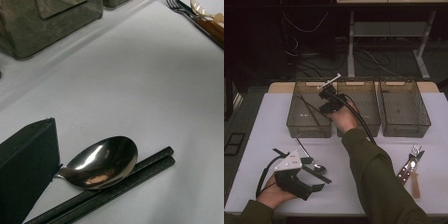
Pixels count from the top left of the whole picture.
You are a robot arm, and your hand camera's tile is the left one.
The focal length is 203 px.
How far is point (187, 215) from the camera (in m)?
0.132
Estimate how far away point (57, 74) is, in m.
0.206
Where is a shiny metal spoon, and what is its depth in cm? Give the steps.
Position in the image: (102, 162)
Edges: (68, 181), (136, 148)
Apparent size = √((136 - 68)² + (181 - 148)²) = 76 px
Actual size ≈ 5.0 cm
Depth = focal length · actual size / apparent size = 203 · 5.0 / 76 = 13.4 cm
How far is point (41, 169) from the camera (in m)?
0.077
